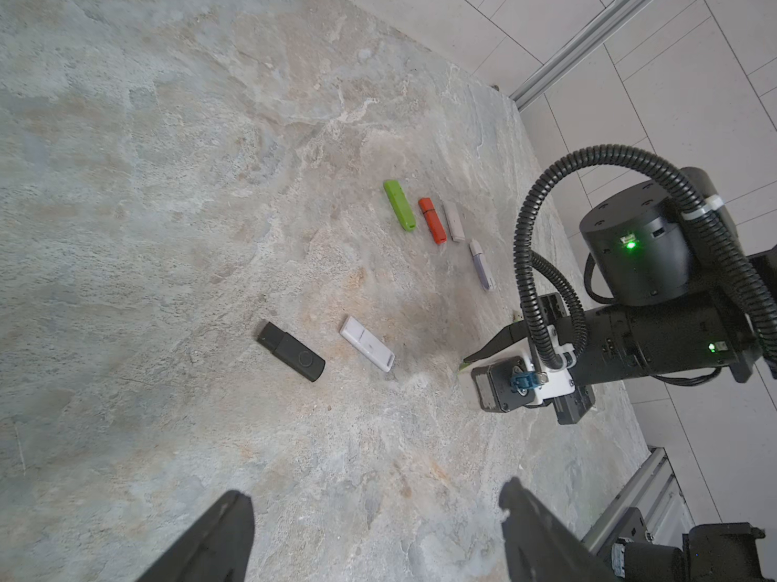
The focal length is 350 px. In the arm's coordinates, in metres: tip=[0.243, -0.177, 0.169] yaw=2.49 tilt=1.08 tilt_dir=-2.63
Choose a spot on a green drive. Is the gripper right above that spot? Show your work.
Green drive: at (400, 205)
Spot straight below the gripper: (221, 498)
Offset right in the image ≈ 0.131 m
Offset up in the image ≈ 0.265 m
Image right, in the arm's axes = (cos(yaw), sin(yaw)) = (cos(2.49), sin(2.49)) = (-0.795, 0.606)
Image up, in the arm's axes = (-sin(yaw), cos(yaw)) = (-0.606, -0.795)
Move = offset right * image right + offset up * image up = 0.131 * (-0.795, 0.606) + 0.265 * (-0.606, -0.795) = (-0.265, -0.131) m
New position = tip + move = (0.243, -0.177) + (-0.265, -0.131) = (-0.022, -0.308) m
Length of the move = sqrt((-0.265)^2 + (-0.131)^2) = 0.296 m
Lined up (within 0.02 m)? 0.296 >= 0.02, so no
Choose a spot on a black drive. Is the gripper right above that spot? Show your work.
Black drive: at (290, 349)
Spot straight below the gripper: (221, 498)
Offset right in the image ≈ 0.028 m
Offset up in the image ≈ 0.089 m
Image right, in the arm's axes = (cos(yaw), sin(yaw)) = (cos(2.49), sin(2.49)) = (-0.795, 0.606)
Image up, in the arm's axes = (-sin(yaw), cos(yaw)) = (-0.606, -0.795)
Move = offset right * image right + offset up * image up = 0.028 * (-0.795, 0.606) + 0.089 * (-0.606, -0.795) = (-0.076, -0.054) m
New position = tip + move = (0.243, -0.177) + (-0.076, -0.054) = (0.167, -0.231) m
Length of the move = sqrt((-0.076)^2 + (-0.054)^2) = 0.093 m
Lined up (within 0.02 m)? 0.093 >= 0.02, so no
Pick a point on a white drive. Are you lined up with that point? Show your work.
White drive: at (366, 344)
Spot straight below the gripper: (221, 498)
Offset right in the image ≈ 0.095 m
Offset up in the image ≈ 0.108 m
Image right, in the arm's axes = (cos(yaw), sin(yaw)) = (cos(2.49), sin(2.49)) = (-0.795, 0.606)
Image up, in the arm's axes = (-sin(yaw), cos(yaw)) = (-0.606, -0.795)
Move = offset right * image right + offset up * image up = 0.095 * (-0.795, 0.606) + 0.108 * (-0.606, -0.795) = (-0.141, -0.028) m
New position = tip + move = (0.243, -0.177) + (-0.141, -0.028) = (0.102, -0.205) m
Length of the move = sqrt((-0.141)^2 + (-0.028)^2) = 0.144 m
Lined up (within 0.02 m)? 0.144 >= 0.02, so no
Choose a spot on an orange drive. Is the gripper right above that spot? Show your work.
Orange drive: at (432, 221)
Spot straight below the gripper: (221, 498)
Offset right in the image ≈ 0.180 m
Offset up in the image ≈ 0.269 m
Image right, in the arm's axes = (cos(yaw), sin(yaw)) = (cos(2.49), sin(2.49)) = (-0.795, 0.606)
Image up, in the arm's axes = (-sin(yaw), cos(yaw)) = (-0.606, -0.795)
Move = offset right * image right + offset up * image up = 0.180 * (-0.795, 0.606) + 0.269 * (-0.606, -0.795) = (-0.306, -0.105) m
New position = tip + move = (0.243, -0.177) + (-0.306, -0.105) = (-0.063, -0.282) m
Length of the move = sqrt((-0.306)^2 + (-0.105)^2) = 0.324 m
Lined up (within 0.02 m)? 0.324 >= 0.02, so no
